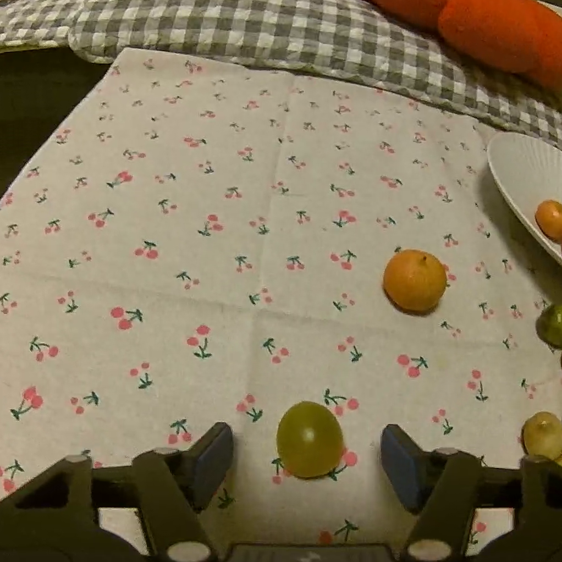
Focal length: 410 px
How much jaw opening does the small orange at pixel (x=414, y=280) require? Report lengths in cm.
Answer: roughly 3.7 centimeters
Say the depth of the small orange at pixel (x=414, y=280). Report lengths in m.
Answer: Around 0.218 meters.
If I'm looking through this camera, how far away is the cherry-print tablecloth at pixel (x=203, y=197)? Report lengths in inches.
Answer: It's about 9.7 inches away.
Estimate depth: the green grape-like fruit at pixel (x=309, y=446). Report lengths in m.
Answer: 0.150 meters.
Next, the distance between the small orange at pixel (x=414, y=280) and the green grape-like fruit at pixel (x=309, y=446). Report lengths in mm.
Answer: They're about 115 millimeters apart.
